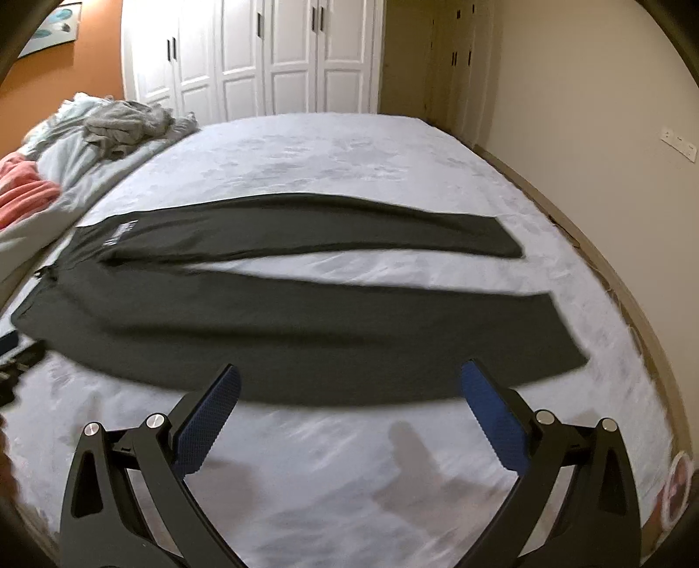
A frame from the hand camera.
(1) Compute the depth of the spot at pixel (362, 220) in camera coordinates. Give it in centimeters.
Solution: 39.5 cm
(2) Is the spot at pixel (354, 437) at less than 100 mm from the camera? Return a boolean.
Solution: false
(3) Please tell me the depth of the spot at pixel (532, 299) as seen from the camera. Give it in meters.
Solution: 0.290 m
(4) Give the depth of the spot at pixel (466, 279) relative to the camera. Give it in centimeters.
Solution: 31.6 cm
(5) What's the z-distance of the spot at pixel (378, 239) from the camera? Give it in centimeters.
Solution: 36.4 cm
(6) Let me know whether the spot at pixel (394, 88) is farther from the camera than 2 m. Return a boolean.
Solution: true
